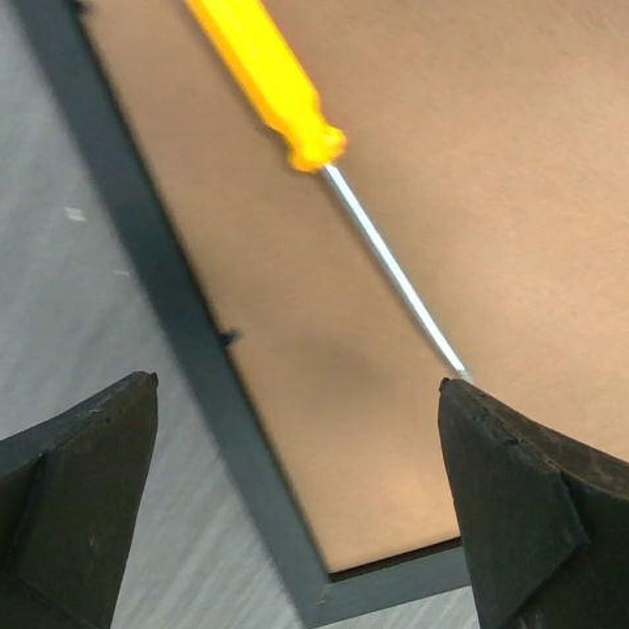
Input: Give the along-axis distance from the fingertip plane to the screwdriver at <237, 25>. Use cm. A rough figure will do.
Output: approx. 10 cm
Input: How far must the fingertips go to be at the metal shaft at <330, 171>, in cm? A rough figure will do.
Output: approx. 8 cm
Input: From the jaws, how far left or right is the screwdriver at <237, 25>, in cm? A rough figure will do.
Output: 2 cm to the left
